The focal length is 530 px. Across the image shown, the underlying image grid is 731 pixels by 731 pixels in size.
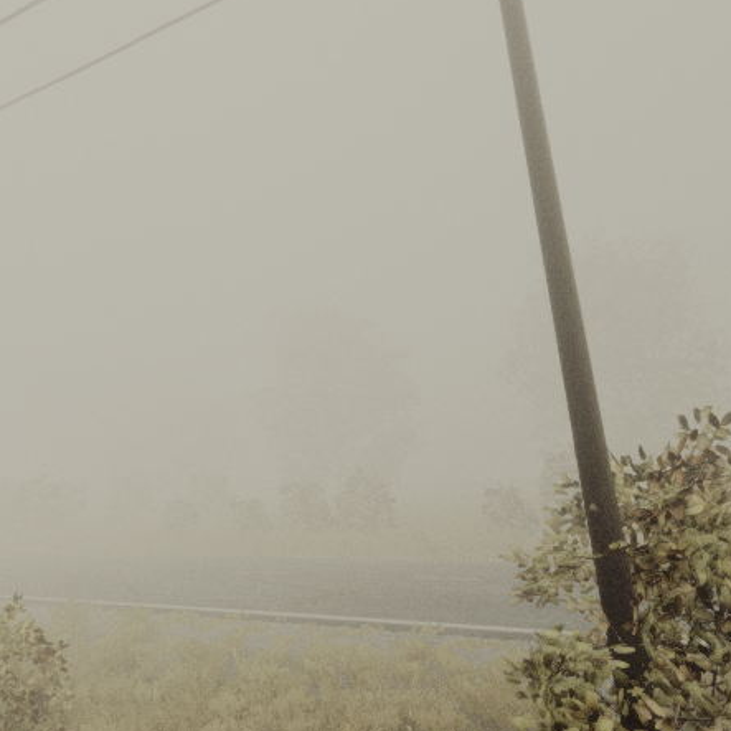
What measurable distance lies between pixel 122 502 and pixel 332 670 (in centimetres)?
3428

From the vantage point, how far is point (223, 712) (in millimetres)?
7685

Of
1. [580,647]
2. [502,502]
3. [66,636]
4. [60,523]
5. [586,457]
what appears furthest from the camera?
[60,523]

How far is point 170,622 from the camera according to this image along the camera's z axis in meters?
12.4

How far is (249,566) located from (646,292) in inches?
1341

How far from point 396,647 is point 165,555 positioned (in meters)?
14.4

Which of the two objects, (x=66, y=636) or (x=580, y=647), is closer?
(x=580, y=647)

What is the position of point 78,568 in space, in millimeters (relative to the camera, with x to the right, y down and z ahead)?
(-10448, 7327, 18664)

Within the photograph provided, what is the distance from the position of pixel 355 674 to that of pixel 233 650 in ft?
7.24

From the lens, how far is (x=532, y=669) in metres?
5.81

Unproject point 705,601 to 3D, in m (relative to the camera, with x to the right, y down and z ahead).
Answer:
(2.69, 1.87, 4.66)

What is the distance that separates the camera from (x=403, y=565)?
17263mm

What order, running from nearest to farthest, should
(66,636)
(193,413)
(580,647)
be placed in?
(580,647) < (66,636) < (193,413)

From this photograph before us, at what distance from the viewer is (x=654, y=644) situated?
192 inches

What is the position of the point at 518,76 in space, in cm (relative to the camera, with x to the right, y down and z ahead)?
(162, -310, 566)

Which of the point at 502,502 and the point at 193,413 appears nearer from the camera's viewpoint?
the point at 502,502

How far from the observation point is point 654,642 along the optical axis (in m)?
4.89

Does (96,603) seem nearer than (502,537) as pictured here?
Yes
